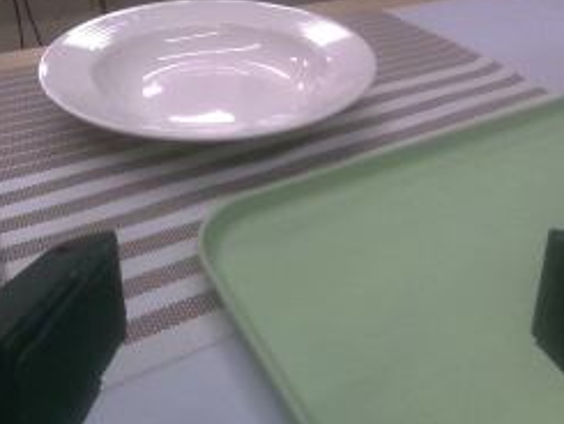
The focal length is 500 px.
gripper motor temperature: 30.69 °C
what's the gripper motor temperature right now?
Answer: the gripper motor is reading 30.69 °C.
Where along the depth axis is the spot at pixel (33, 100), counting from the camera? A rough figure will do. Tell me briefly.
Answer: Roughly 340 millimeters from the viewpoint.
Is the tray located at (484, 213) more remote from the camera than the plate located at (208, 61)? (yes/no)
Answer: No
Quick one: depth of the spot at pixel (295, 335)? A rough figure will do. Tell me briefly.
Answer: It's 197 millimeters away.
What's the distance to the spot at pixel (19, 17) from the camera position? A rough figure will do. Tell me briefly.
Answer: It's about 1195 millimeters away.
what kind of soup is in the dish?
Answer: none, the dish is empty
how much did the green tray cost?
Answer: i can't tell what the tray cost just from a photo.
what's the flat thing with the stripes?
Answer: it looks like a striped woven placemat.
